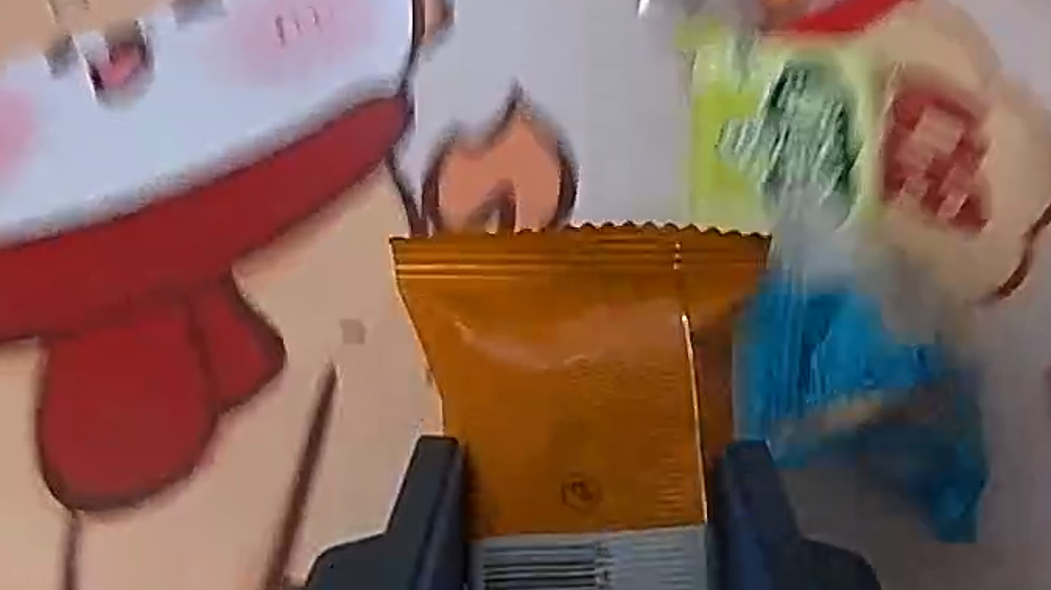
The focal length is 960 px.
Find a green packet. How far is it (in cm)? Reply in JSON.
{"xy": [777, 111], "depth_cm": 18.6}
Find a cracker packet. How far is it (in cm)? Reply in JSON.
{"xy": [578, 351], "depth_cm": 12.8}
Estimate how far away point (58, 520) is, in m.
0.167
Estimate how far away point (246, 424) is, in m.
0.181
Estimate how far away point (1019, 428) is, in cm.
18.2
